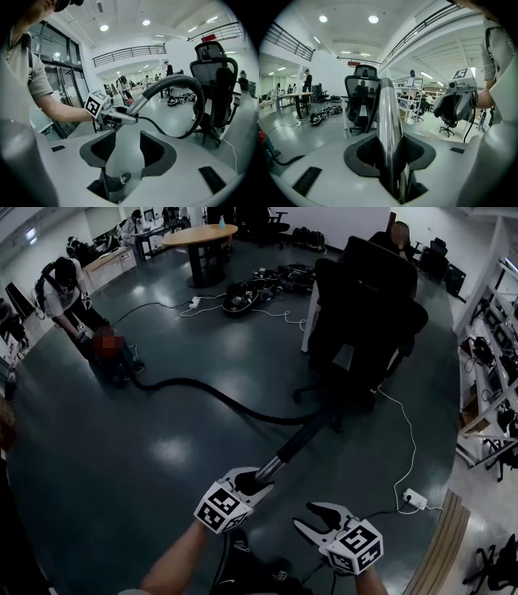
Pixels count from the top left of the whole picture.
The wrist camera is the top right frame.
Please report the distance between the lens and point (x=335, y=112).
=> 1.79 m
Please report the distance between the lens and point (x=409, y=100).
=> 2.02 m
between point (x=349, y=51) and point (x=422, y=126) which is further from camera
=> Point (x=349, y=51)
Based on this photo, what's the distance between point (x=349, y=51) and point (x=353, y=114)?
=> 9.50 m
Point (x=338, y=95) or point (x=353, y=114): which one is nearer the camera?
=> Point (x=353, y=114)
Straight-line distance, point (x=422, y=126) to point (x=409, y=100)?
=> 1.32 m
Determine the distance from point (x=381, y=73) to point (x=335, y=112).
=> 4.42 m
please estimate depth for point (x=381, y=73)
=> 4.95 m
